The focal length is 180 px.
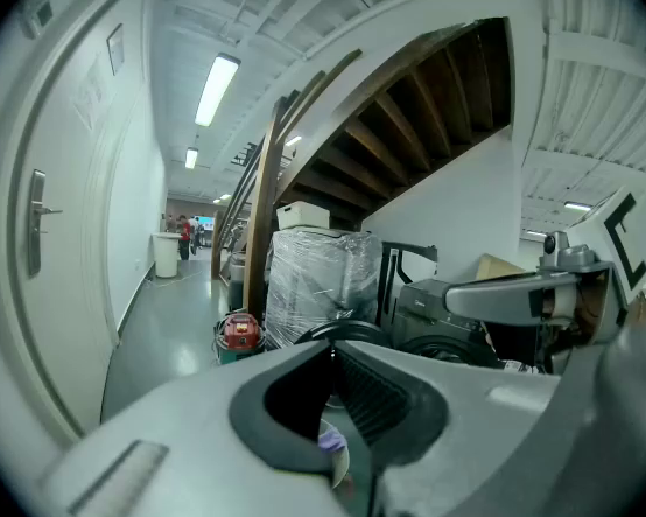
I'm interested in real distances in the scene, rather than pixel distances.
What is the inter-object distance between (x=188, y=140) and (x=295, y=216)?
3.29m

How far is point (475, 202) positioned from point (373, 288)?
53.62 inches

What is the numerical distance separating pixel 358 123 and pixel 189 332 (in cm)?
225.9

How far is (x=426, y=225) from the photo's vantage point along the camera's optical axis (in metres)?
1.65

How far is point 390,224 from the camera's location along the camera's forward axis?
196.7 centimetres

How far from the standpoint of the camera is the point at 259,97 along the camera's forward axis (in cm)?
154.9

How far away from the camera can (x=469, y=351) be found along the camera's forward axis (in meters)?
0.51

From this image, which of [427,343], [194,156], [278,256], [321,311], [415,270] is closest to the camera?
[427,343]

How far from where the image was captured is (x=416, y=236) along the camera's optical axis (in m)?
1.72

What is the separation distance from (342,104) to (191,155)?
308.6 centimetres

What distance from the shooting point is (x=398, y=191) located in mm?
1846

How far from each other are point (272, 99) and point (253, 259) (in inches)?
71.93

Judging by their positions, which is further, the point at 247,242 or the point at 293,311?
the point at 247,242

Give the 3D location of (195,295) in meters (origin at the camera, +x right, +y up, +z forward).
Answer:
(-1.809, -0.533, 2.172)

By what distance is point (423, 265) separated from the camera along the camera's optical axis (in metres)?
1.32

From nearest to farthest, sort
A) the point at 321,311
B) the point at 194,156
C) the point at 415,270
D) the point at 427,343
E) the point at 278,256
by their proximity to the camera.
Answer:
the point at 427,343 → the point at 321,311 → the point at 278,256 → the point at 415,270 → the point at 194,156

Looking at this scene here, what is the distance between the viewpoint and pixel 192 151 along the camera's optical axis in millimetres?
2317

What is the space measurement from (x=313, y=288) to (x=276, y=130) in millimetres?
1435

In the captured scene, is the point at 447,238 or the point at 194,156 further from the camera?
the point at 194,156

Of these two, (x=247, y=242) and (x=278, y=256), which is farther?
(x=247, y=242)

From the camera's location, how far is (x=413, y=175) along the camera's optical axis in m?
1.70

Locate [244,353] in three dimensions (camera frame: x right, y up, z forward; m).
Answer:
(-0.463, -0.553, 0.917)

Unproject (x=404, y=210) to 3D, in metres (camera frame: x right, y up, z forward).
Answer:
(0.918, 0.544, 1.830)
